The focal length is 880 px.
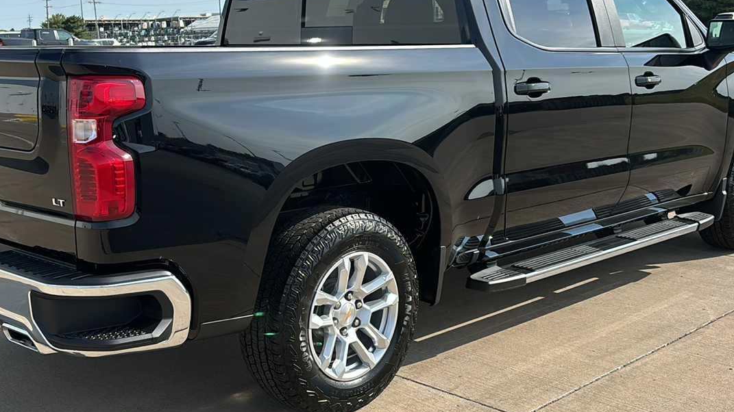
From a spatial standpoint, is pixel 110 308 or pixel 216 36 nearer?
pixel 110 308

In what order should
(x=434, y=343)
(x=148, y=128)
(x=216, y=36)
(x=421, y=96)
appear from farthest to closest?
(x=216, y=36) > (x=434, y=343) > (x=421, y=96) > (x=148, y=128)

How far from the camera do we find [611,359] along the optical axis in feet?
13.6

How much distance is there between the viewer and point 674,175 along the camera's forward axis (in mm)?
5270

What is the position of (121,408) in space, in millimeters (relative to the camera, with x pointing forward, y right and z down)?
(3602, -1019, 842)

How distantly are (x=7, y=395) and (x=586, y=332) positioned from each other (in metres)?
2.79

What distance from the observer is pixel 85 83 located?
108 inches

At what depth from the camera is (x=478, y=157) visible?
13.1 ft

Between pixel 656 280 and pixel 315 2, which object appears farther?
pixel 656 280

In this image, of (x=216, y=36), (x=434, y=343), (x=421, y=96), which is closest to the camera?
(x=421, y=96)

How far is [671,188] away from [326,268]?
110 inches

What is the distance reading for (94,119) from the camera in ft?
9.06

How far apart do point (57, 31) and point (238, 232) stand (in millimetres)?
36474

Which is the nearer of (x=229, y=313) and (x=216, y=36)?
(x=229, y=313)

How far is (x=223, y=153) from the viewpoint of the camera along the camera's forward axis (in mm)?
3027

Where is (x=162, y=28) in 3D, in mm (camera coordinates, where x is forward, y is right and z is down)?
(37300, -8800, -7644)

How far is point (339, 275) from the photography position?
3.46m

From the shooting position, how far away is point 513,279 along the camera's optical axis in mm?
4040

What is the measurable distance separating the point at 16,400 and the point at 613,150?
317 cm

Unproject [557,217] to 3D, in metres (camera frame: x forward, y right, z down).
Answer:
(4.55, 0.96, 0.06)

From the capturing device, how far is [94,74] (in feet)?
9.02

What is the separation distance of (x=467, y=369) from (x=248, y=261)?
135 cm

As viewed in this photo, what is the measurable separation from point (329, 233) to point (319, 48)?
0.71 metres
